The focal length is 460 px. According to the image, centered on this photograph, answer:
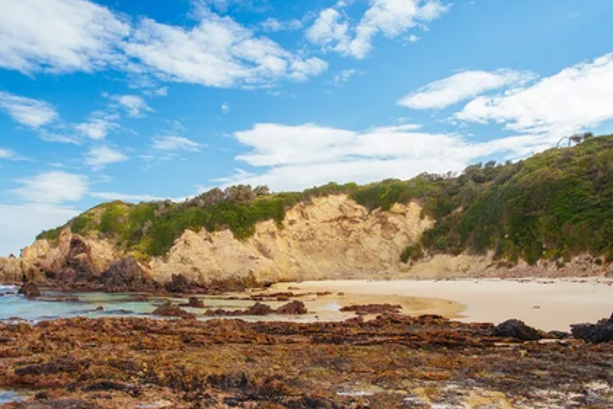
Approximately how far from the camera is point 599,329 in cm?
1195

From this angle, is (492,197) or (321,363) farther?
(492,197)

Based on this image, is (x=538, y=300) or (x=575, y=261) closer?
(x=538, y=300)

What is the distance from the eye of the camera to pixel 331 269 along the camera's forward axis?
50209 millimetres

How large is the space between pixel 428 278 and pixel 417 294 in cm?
1244

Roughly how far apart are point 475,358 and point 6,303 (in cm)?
2778

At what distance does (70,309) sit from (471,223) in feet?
117

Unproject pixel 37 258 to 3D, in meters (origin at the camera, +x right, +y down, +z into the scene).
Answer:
(-29.66, 6.02, 50.71)

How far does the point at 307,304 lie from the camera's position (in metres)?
27.0

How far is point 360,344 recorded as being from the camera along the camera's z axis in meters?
12.8

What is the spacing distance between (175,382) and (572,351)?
9119 millimetres

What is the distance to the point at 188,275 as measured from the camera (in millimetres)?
43828

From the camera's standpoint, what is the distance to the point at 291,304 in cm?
2330

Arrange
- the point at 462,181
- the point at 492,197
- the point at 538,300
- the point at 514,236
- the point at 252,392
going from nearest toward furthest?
the point at 252,392 < the point at 538,300 < the point at 514,236 < the point at 492,197 < the point at 462,181

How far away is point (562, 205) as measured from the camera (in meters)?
36.4

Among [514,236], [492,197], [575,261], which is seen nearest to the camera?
[575,261]

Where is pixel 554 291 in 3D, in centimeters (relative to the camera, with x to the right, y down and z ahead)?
(1199, 425, 2185)

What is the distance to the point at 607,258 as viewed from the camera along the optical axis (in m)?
29.6

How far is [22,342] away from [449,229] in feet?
139

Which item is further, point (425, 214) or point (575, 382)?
point (425, 214)

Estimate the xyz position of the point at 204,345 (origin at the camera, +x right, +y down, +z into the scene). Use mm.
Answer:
(-2964, 4123, 13185)

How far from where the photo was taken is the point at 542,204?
38.1m

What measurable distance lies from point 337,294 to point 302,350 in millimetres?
21644
